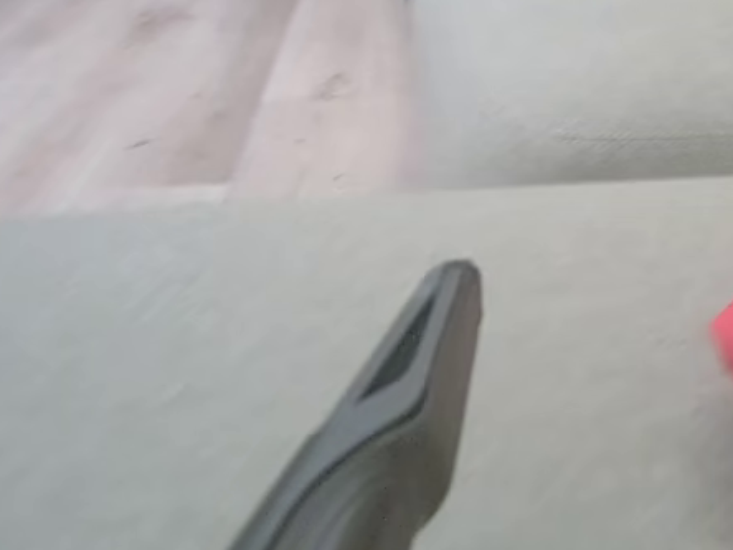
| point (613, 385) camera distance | 235mm |
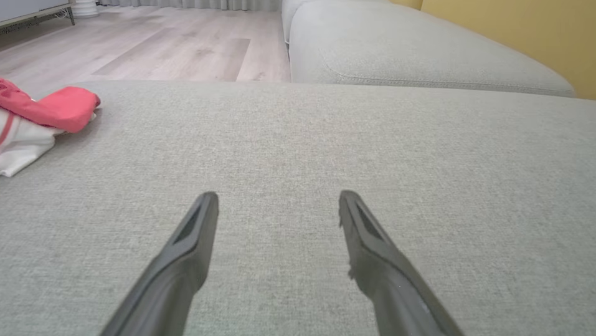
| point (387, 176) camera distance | 232mm |
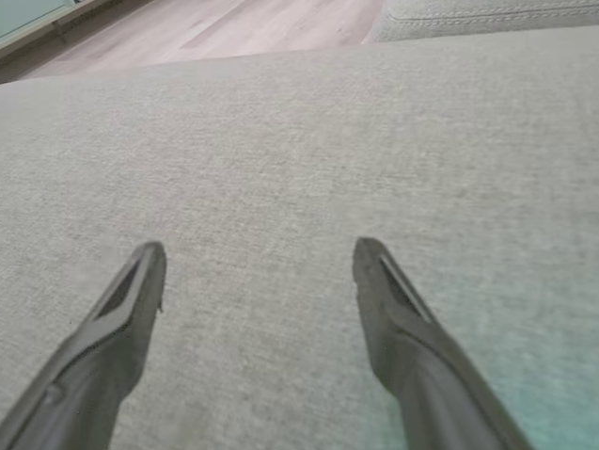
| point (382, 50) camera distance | 262mm |
